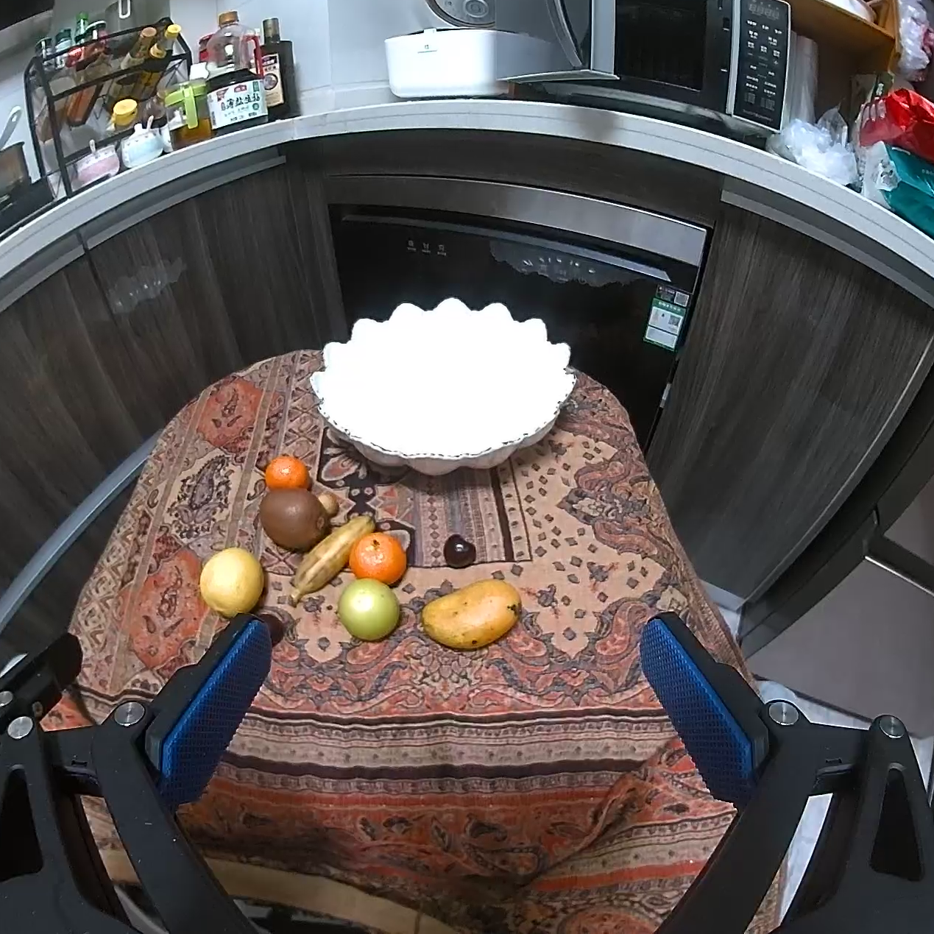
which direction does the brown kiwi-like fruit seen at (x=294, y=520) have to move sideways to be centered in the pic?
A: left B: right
B: right
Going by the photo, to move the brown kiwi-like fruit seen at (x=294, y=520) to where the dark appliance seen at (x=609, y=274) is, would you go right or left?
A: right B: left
A: right
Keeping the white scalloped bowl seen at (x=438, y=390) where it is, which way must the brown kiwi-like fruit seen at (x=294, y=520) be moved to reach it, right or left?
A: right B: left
A: right
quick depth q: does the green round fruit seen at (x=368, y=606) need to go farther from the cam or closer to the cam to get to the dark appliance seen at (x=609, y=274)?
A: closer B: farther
B: farther
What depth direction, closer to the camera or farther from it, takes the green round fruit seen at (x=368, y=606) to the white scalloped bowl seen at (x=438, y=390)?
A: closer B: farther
B: farther
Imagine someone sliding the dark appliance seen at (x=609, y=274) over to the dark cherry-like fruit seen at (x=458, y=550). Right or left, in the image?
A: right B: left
B: left
